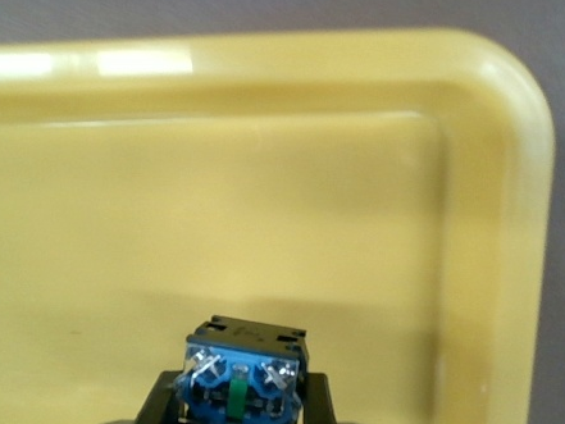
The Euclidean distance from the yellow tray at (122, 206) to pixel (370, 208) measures 3.7 in.
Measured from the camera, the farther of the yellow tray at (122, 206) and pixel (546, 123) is the yellow tray at (122, 206).
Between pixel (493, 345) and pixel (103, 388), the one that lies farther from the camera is pixel (103, 388).
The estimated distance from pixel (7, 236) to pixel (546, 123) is 7.8 in.
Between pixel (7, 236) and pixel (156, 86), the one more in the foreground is pixel (156, 86).
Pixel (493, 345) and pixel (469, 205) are 2.0 in apart.
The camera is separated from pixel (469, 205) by 7.0 in.
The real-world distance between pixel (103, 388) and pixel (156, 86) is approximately 5.1 in.
